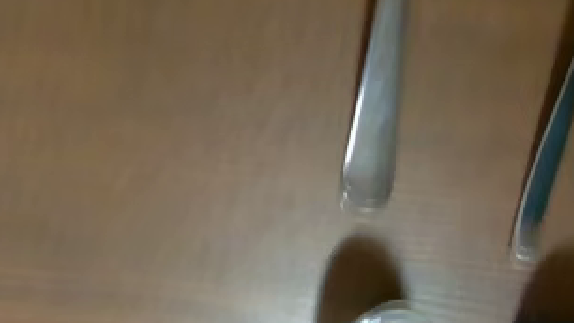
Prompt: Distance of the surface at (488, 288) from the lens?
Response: The estimated depth of the surface at (488, 288) from the camera is 0.259 meters.

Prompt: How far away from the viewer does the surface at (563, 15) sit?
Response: The scene depth at the surface at (563, 15) is 0.230 meters.

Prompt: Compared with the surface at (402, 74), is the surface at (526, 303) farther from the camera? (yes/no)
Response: Yes

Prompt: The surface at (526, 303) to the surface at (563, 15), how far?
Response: The actual distance between the surface at (526, 303) and the surface at (563, 15) is close to 0.115 meters.

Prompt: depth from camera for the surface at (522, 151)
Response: Looking through the camera, the surface at (522, 151) is about 0.243 meters away.

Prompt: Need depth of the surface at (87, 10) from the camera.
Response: The scene depth at the surface at (87, 10) is 0.198 meters.

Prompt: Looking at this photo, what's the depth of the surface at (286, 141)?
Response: The surface at (286, 141) appears at a camera distance of 0.225 meters.

